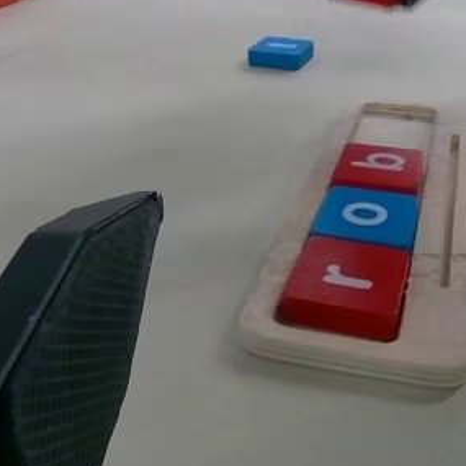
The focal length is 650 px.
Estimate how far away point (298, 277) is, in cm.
17.3
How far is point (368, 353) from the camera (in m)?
0.156
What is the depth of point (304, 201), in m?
0.219
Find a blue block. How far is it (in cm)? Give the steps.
Position in the image: (282, 54)
Opposite edges: (249, 50), (312, 56)
Apparent size = sqrt((312 - 249)^2 + (56 - 50)^2) = 63 px
True size ≈ 3.4 cm
Depth = focal length * true size / apparent size = 650 * 3.4 / 63 = 35.1 cm
